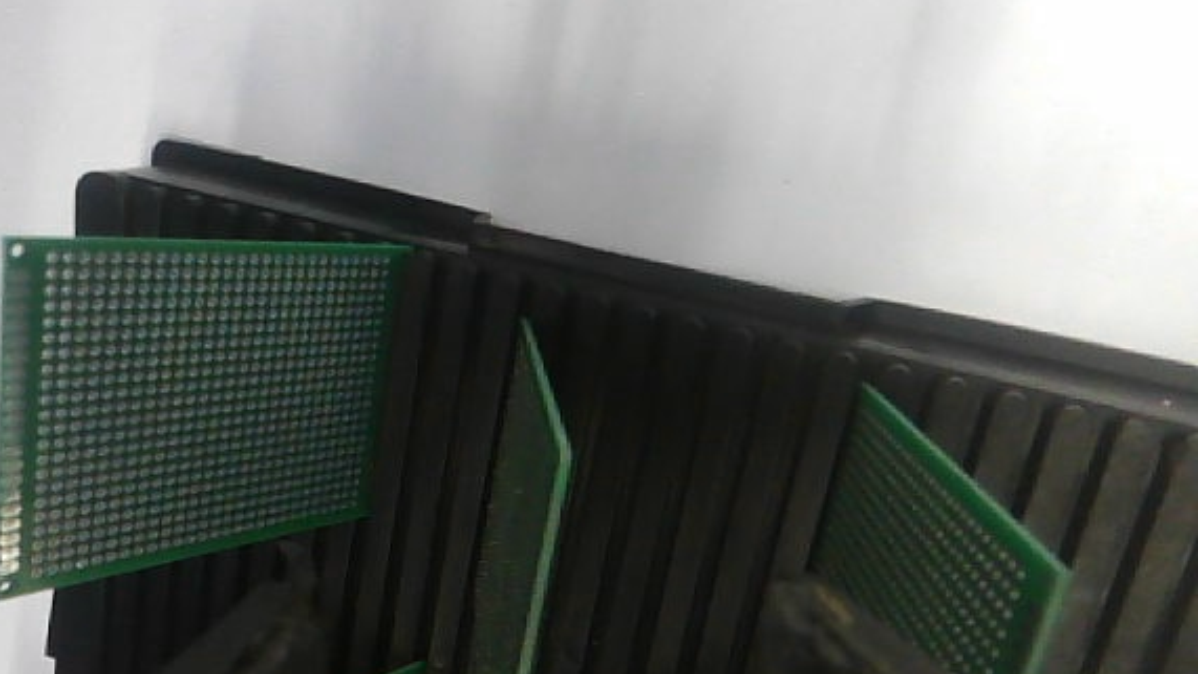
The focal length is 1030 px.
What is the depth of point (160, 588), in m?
0.245
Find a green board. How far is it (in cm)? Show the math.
Position in the image: (194, 381)
Opposite edges: (195, 554), (203, 243)
Apparent size = sqrt((203 - 195)**2 + (554 - 243)**2) = 311 px
Real size ~ 5.8 cm
Distance from the camera = focal length * real size / apparent size = 1030 * 5.8 / 311 = 19.2 cm
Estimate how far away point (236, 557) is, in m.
0.236
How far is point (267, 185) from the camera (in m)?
0.251
